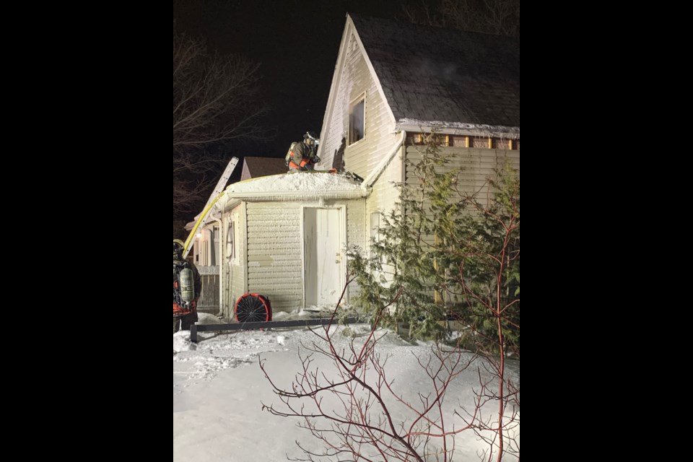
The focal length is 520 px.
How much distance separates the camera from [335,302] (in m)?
9.74

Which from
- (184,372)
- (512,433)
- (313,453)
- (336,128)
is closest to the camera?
(313,453)

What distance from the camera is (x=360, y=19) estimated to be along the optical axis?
35.7ft

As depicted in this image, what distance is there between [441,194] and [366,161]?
4.25 meters

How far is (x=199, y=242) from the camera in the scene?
2008cm

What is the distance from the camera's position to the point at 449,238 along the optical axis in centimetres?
652

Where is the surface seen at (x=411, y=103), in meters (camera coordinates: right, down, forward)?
(1.15, -2.24, 9.16)

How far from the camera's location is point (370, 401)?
5.06 m

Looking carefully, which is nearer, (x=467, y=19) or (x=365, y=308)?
(x=365, y=308)

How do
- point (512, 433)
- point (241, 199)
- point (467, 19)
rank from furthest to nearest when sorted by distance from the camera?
point (467, 19) → point (241, 199) → point (512, 433)

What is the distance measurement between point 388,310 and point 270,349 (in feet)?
5.80

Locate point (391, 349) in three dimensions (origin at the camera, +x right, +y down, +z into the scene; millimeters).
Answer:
(564, 1484, 6520)

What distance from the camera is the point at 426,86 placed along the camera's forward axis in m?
9.66

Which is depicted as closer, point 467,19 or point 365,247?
point 365,247

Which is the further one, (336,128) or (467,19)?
(467,19)

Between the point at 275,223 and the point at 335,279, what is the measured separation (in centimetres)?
155

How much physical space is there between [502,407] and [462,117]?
292 inches

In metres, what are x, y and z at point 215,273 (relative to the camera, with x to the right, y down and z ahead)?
(-3.31, 1.09, 13.19)

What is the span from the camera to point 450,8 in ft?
63.0

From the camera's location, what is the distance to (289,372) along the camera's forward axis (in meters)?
5.82

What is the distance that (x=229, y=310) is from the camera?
11.2m

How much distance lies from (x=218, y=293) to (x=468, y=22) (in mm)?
13109

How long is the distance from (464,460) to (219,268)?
10.5 metres
